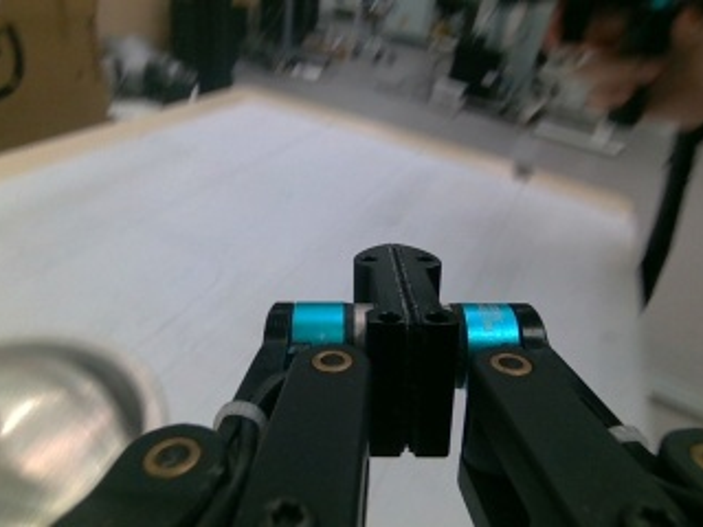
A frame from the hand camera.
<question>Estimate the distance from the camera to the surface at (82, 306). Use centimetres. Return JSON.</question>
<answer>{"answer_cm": 28.9}</answer>
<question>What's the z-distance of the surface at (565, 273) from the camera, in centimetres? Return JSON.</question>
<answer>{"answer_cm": 40.4}</answer>
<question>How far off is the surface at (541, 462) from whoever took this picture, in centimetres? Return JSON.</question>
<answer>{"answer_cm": 4.9}</answer>
